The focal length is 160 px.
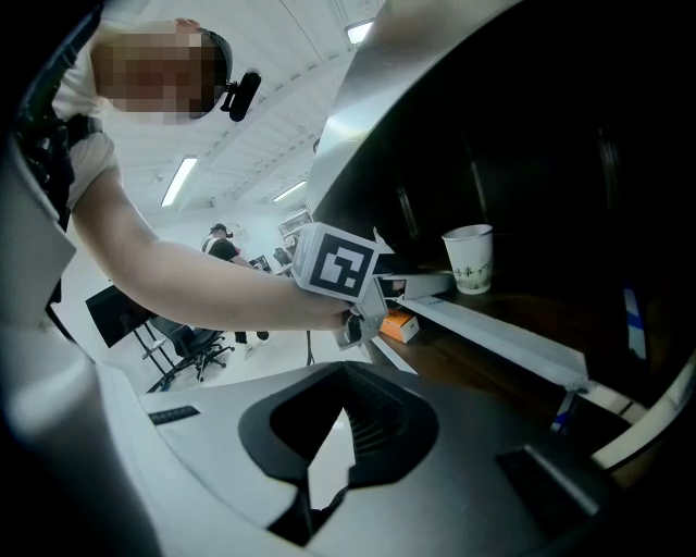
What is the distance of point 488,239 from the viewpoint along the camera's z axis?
0.169 m

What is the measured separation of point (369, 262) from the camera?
0.156 metres

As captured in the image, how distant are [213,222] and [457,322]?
4.425 metres

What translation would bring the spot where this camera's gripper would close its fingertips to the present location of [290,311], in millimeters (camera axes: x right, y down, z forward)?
(-54, -16, 65)

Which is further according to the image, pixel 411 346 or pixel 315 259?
pixel 411 346

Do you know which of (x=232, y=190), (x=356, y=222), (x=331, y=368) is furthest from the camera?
(x=232, y=190)

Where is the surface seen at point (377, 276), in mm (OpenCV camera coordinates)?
(33, -1, 174)

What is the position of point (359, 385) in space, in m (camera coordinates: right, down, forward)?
(0.007, 0.064, 0.086)

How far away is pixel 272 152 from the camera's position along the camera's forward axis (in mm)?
2499

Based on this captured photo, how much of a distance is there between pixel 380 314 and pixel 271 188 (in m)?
4.654

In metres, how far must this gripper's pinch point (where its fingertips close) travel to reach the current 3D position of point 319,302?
0.079

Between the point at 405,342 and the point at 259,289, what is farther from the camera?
the point at 405,342

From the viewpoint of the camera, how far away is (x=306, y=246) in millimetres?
156

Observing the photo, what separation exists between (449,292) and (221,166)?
3.647m

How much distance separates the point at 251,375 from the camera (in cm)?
155.0

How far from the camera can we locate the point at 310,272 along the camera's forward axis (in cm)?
14.8

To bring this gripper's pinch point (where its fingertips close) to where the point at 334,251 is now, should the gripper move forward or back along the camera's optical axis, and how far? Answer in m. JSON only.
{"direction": "forward", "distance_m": 0.041}

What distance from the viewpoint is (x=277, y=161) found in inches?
111.38

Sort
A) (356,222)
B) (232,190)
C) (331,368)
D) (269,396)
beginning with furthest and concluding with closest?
(232,190) → (356,222) → (331,368) → (269,396)

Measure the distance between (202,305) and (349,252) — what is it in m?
0.159

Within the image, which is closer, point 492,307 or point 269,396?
point 269,396

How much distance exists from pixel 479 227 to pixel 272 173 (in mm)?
4044

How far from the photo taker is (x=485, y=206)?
37.1 cm

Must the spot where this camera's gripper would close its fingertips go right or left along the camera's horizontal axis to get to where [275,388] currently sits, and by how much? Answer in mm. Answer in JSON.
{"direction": "left", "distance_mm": 28}

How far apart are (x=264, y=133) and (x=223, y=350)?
135.90 inches

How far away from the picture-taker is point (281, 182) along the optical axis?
3.616 metres

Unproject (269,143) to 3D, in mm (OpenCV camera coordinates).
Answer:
(-1329, -2303, 2186)
